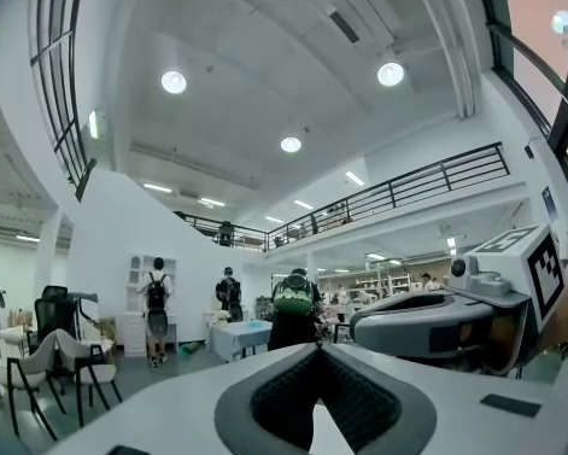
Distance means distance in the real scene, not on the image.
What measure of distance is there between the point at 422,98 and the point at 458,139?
1676 millimetres

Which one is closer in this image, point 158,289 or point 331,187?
point 158,289

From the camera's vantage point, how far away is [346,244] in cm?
512.8

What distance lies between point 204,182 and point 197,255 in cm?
516.4

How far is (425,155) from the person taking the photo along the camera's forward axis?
12.953 ft

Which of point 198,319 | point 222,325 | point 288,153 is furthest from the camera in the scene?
point 288,153

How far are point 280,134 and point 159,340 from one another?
6.619 meters

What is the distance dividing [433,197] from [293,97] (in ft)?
15.300

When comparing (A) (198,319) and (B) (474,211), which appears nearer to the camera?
(B) (474,211)

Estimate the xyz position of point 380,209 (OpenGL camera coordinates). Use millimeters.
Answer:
(2619, 560, -4601)

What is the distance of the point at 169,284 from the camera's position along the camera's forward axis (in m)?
3.262

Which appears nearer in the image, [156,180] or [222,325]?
[222,325]

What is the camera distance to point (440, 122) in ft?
12.147

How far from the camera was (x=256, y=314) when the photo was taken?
759.5cm

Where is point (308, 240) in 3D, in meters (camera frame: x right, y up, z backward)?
(0.786, -0.429, -5.983)

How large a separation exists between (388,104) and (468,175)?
322.0cm

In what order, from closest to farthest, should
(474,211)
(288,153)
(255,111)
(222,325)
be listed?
(222,325) → (474,211) → (255,111) → (288,153)

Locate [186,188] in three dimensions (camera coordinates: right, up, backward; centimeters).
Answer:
(-489.7, 199.2, -895.5)

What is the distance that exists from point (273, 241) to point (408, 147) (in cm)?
635.5

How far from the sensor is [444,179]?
3.366 meters

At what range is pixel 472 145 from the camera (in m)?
2.973

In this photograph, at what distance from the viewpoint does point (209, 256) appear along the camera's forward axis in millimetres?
4896

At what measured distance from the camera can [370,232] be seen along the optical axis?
442.6 cm
